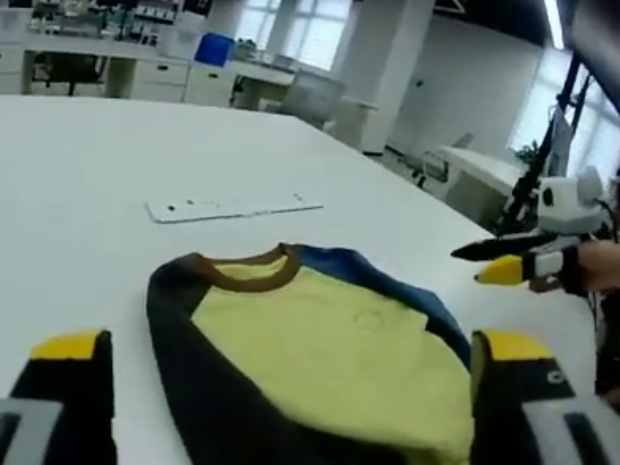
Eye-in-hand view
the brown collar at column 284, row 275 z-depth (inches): 14.7
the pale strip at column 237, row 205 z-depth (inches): 19.2
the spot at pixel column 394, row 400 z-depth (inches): 9.1
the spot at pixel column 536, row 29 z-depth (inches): 131.5
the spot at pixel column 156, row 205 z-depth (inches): 16.2
